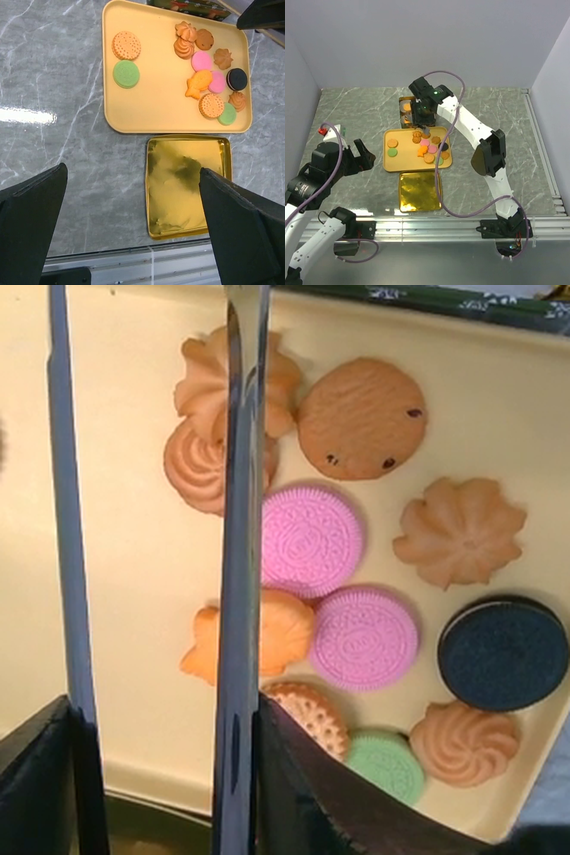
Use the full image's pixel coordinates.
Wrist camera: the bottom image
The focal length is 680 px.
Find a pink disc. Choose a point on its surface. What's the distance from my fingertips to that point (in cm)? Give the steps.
Where the fingertips would meet: pixel (164, 711), depth ~ 14.9 cm
Pink disc: pixel (311, 539), depth ~ 25.4 cm
Ahead = object depth - fingertip depth = 25.4 - 14.9 = 10.5 cm
Right of the fingertips ~ 5.1 cm
Down from the fingertips ~ -5.2 cm
Distance = sqrt(ahead**2 + right**2 + down**2) = sqrt(10.5**2 + 5.1**2 + (-5.2)**2) = 12.8 cm
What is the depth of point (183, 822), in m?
0.336
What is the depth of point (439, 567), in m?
0.247
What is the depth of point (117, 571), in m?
0.283
